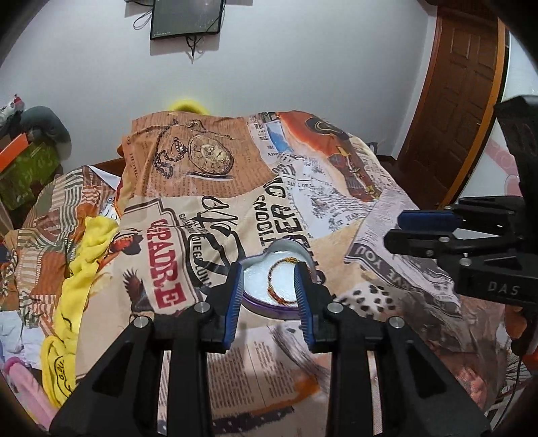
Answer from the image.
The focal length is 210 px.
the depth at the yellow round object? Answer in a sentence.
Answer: It's roughly 1.091 meters from the lens.
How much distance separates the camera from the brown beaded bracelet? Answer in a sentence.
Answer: The depth is 0.213 meters.
